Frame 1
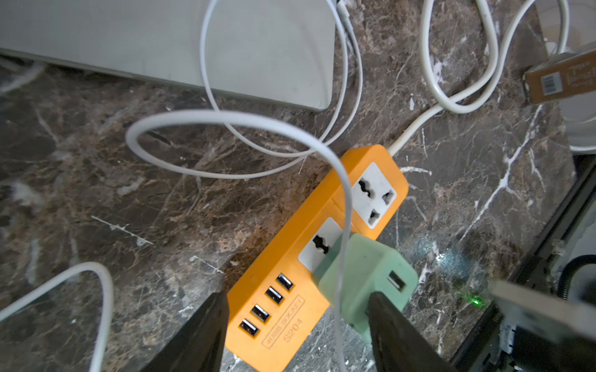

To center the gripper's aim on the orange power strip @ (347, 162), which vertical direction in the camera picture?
Up
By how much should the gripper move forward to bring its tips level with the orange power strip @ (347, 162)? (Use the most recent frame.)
About 8.6 cm
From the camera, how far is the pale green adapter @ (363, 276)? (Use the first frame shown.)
About 10.4 cm
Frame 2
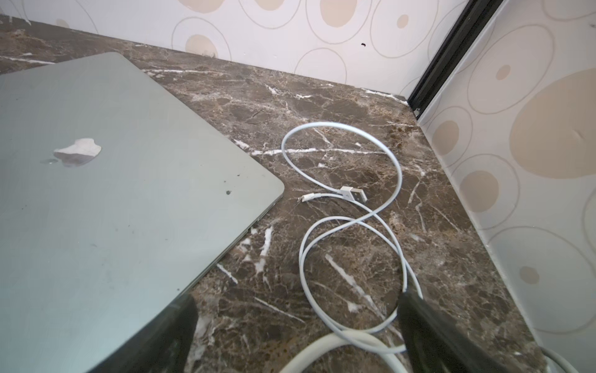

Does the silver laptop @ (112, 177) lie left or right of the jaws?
Left
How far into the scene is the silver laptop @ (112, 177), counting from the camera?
About 17.5 cm
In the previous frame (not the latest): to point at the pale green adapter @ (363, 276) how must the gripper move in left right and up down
Right: 3.4 cm, then up: 0.3 cm
